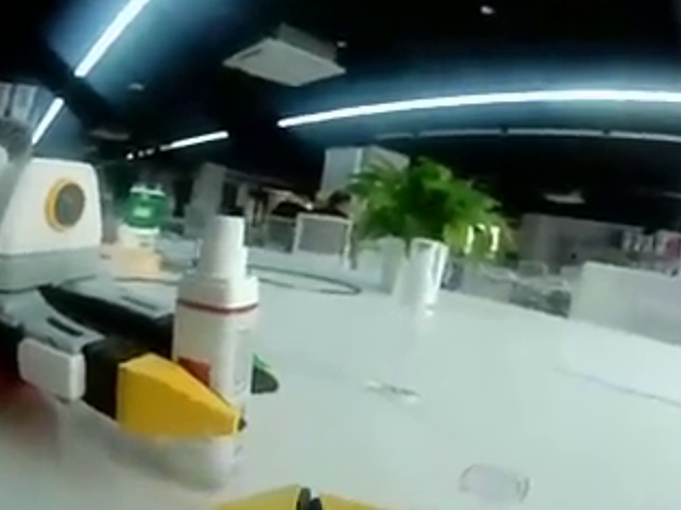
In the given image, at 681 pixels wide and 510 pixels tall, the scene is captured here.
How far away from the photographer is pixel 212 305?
0.168 meters

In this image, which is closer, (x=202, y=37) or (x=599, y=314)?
(x=599, y=314)

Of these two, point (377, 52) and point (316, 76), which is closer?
point (377, 52)

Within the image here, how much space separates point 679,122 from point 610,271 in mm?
3622

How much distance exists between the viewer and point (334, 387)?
33.7cm

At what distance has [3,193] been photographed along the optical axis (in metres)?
0.176

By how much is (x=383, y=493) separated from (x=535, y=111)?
178.02 inches

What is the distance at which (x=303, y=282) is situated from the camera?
1.035m

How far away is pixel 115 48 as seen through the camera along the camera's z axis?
3.986m

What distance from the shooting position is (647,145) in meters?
4.087

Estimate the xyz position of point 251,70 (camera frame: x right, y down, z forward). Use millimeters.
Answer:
(-855, -1830, 4213)

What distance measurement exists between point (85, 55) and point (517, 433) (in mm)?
5191

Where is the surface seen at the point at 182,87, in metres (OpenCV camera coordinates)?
(-1.771, -1.923, 4.762)

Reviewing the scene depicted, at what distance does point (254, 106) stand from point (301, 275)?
441.9 centimetres

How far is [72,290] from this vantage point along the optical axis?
20.8cm

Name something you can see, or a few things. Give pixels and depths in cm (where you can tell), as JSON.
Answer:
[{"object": "small clear cover", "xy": [489, 491]}, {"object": "potted plant", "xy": [422, 206], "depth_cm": 93.4}]

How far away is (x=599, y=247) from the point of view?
14.627ft
